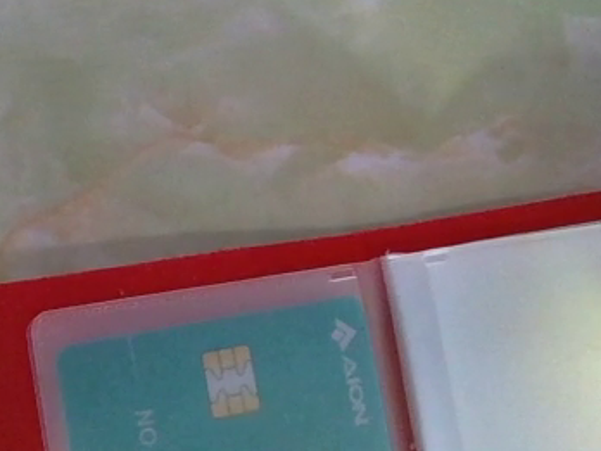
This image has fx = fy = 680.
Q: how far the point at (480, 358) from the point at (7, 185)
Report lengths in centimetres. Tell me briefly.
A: Around 9.2 cm, point to point.
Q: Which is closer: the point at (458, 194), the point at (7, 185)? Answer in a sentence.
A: I'd say the point at (7, 185).
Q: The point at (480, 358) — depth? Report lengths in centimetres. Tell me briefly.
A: 12.8 cm or so.
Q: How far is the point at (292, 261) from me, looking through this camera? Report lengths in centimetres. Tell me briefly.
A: Approximately 12.3 cm.
